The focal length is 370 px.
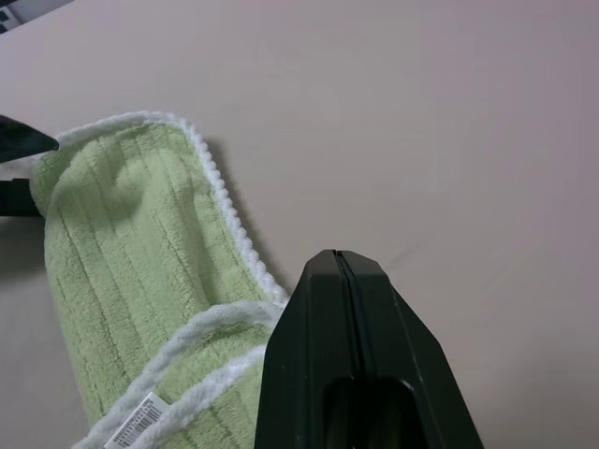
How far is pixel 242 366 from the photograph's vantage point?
5.92 inches

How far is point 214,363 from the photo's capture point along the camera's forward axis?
0.154 metres

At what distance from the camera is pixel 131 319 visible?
0.177 meters

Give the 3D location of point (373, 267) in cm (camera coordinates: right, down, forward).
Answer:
(1.7, 0.9, 7.8)

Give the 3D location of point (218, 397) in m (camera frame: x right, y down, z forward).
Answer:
(-0.030, 0.069, 0.146)

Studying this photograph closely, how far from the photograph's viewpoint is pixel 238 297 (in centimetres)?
17.2

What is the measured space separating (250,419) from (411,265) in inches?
3.94

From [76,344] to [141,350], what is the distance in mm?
37

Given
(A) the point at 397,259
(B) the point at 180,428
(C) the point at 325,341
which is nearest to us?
(C) the point at 325,341

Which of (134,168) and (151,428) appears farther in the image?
(134,168)

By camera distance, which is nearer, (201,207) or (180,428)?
(180,428)

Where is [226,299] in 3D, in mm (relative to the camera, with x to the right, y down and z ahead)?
(-32, 35, 172)

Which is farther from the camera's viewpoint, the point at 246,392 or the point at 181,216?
the point at 181,216

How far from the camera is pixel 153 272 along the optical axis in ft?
0.625

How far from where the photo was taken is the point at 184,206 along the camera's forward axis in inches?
8.68

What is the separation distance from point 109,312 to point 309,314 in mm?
152

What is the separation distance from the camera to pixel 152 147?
25.3 centimetres

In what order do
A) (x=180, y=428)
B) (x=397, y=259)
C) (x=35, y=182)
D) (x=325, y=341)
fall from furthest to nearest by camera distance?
1. (x=35, y=182)
2. (x=397, y=259)
3. (x=180, y=428)
4. (x=325, y=341)

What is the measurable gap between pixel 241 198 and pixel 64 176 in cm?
12.0

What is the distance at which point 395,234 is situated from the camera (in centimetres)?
19.1

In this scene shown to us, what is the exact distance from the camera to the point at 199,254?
0.640 feet

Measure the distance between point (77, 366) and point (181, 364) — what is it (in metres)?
0.055

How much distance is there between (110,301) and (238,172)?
0.106 meters
